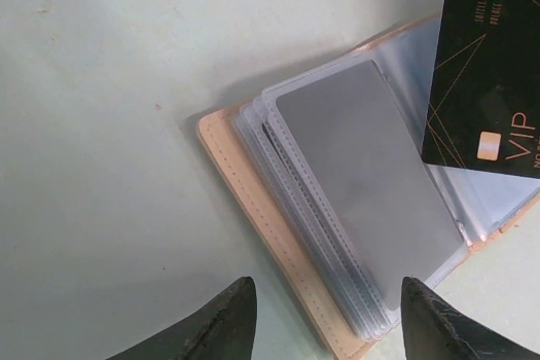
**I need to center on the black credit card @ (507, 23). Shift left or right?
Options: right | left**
right

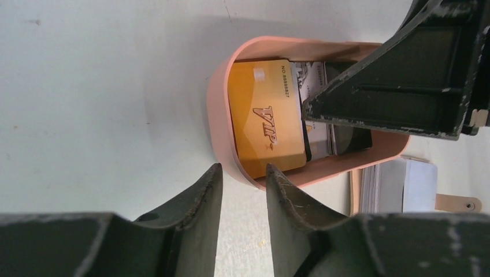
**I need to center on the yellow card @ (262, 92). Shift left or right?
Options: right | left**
right

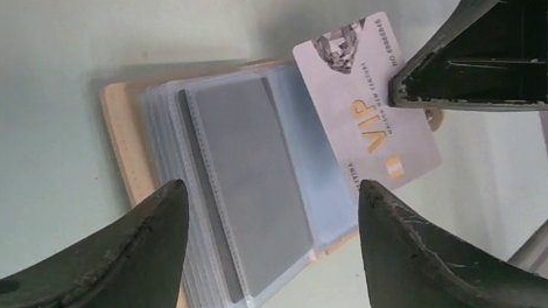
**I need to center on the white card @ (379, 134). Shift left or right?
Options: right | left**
right

